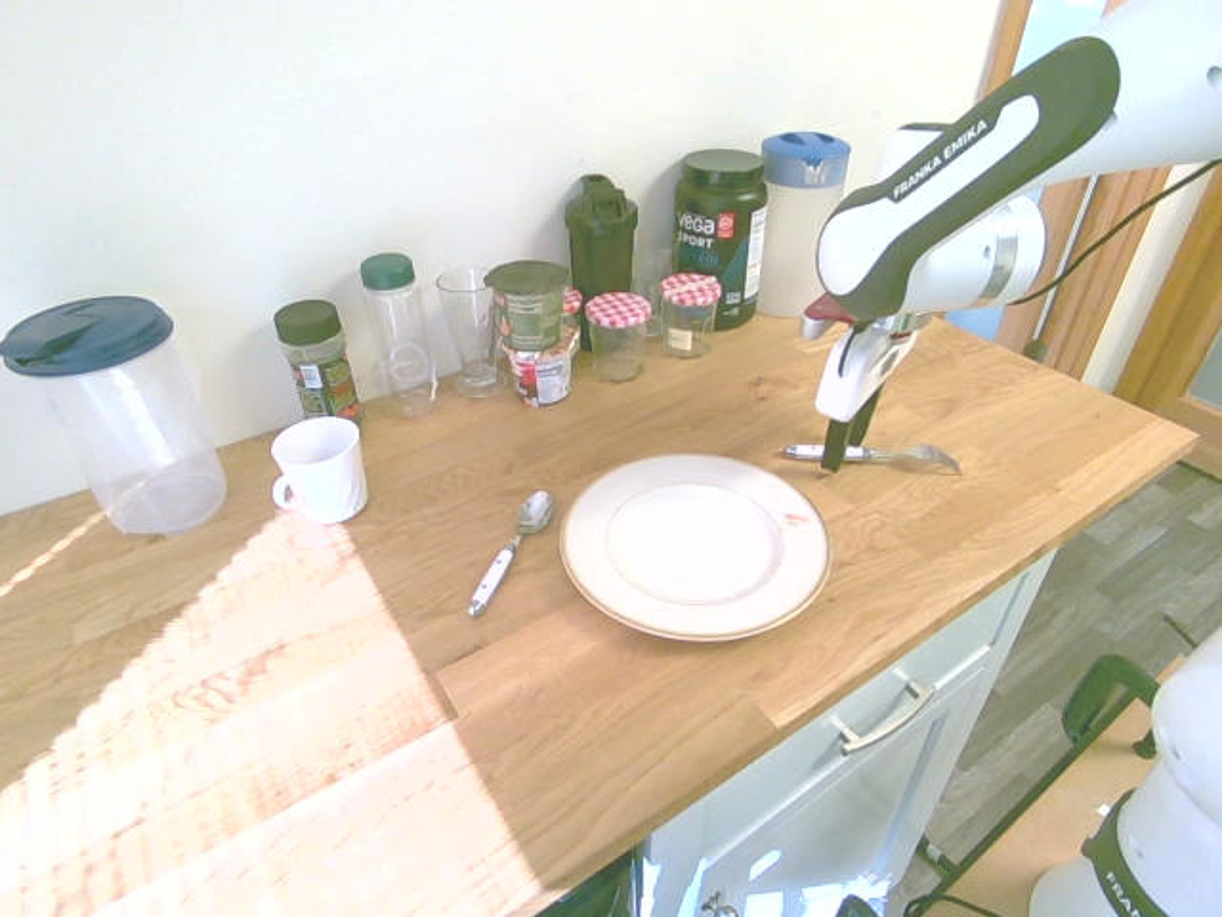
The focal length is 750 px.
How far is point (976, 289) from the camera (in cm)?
58.1
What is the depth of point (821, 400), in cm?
71.1
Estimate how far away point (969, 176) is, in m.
0.47
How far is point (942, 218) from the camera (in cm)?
49.3
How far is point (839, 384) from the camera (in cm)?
69.5
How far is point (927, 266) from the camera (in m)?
0.55
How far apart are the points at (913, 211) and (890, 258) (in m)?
0.04
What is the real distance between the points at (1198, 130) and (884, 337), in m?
0.33
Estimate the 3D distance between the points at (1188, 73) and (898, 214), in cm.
17.3
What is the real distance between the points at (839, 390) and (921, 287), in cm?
14.9
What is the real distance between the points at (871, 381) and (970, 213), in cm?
26.8
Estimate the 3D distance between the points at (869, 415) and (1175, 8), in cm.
48.9
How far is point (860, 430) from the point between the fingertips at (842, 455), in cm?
3.6
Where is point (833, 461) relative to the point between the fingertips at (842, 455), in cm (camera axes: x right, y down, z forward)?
-2.2, 0.6, -3.8
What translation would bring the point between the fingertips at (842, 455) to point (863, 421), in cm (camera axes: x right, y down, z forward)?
2.3, -3.8, -0.1
